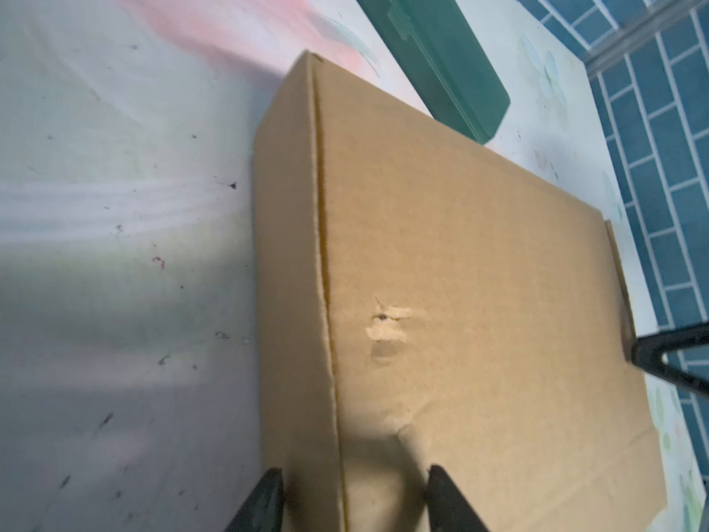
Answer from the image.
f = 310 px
Operator: The gripper needs to line up with the cardboard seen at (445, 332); what side-to-side move does that take? Answer in a sentence.
Robot: Relative to the jaws, the side-to-side position of the cardboard is 1.4 inches to the right.
Operator: Give the vertical distance between the gripper's pointing direction and the green case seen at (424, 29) in the hand-mounted camera view. Answer in a sentence.
Robot: For the arm to point straight at the green case, its up/down shift in the gripper's own frame is 5.8 inches up.
Operator: In this wrist-cam shot, should you move up or down to point straight at the cardboard? Answer in a sentence.
Robot: From the wrist cam's viewpoint, getting the tool on the cardboard means going up.
Operator: Sideways move to line up with the green case, please. Answer in a sentence.
Robot: In the left-right direction, the green case is displaced from the claw by 2.0 inches to the right.
Operator: fingertips to the cardboard, forward component along the gripper's axis only? Answer in a sentence.
Robot: The forward offset of the cardboard from the gripper's fingertips along the gripper's axis is 1.5 inches.
